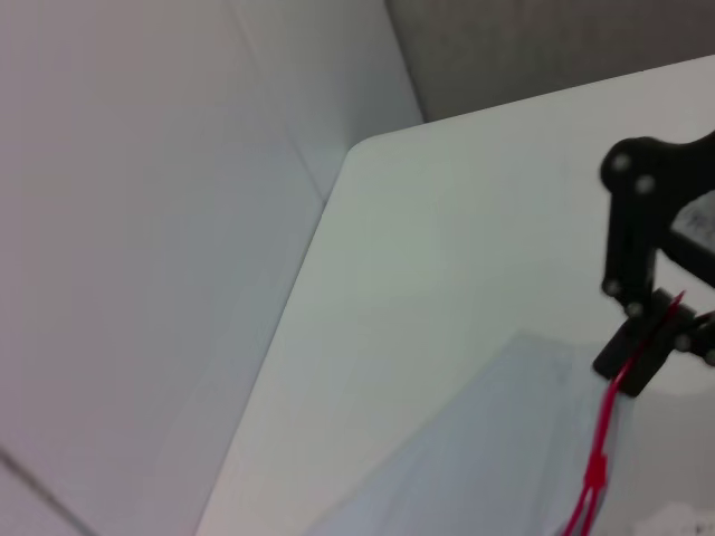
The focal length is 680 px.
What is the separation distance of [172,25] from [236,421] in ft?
0.953

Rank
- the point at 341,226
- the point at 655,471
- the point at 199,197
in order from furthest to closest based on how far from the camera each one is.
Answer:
the point at 341,226, the point at 199,197, the point at 655,471

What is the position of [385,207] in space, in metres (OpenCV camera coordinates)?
(0.034, -0.060, 0.634)

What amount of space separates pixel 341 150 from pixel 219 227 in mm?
231

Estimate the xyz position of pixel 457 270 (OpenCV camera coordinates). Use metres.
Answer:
(0.085, 0.000, 0.535)

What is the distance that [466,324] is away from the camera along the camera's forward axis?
19.37 inches

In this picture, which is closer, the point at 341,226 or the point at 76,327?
the point at 76,327

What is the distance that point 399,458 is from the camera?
17.30 inches

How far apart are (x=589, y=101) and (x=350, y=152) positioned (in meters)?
0.242

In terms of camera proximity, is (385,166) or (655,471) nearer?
(655,471)

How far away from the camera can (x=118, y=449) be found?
41.6 cm

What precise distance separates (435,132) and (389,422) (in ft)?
1.131

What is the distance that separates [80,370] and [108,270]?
61 mm

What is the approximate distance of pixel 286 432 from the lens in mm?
494

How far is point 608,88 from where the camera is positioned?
0.627 meters

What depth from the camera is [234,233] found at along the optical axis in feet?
1.728

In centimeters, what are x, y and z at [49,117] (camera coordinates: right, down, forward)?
(-16.8, -8.6, 38.4)

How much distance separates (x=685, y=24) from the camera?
73.8cm

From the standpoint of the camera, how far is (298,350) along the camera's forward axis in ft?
1.794

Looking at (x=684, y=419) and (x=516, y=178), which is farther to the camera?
(x=516, y=178)

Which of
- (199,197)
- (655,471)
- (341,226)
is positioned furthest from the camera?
(341,226)

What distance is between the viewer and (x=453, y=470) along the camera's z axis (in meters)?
0.418

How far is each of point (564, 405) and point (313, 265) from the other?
0.898 ft
